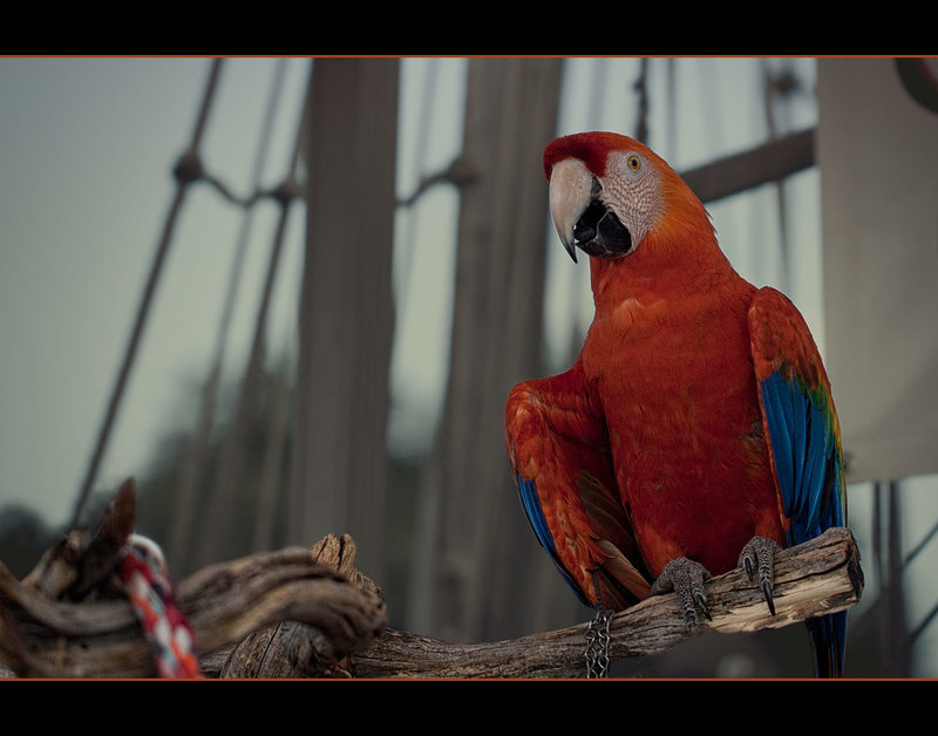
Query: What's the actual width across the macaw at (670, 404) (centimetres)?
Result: I'd estimate 26.6cm.
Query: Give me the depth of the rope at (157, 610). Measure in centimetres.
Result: It's roughly 82.3cm from the lens.
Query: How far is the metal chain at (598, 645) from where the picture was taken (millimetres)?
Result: 982mm from the camera.
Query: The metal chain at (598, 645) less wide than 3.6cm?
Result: Yep.
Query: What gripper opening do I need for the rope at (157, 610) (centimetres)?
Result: 2.7cm wide.
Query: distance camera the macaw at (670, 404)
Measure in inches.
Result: I'd estimate 39.2in.
